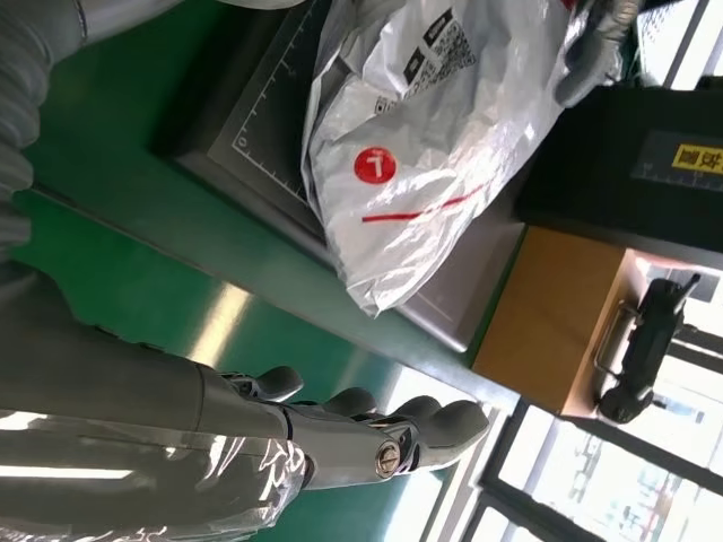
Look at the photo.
The range offset of the point at column 412, row 311 beyond the point at column 379, row 29 is 8.3 inches.
In camera coordinates, the point at column 307, row 185 has a depth of 9.3 inches.
The z-distance from the camera to the point at column 490, row 40 is 9.6 inches.
The camera sees the point at column 314, row 43 at a depth of 8.6 inches.
The distance from the point at column 307, row 185 to the point at column 490, row 40 is 4.6 inches.
The point at column 314, row 43 lies at a distance from the point at column 379, row 29 of about 1.2 inches.
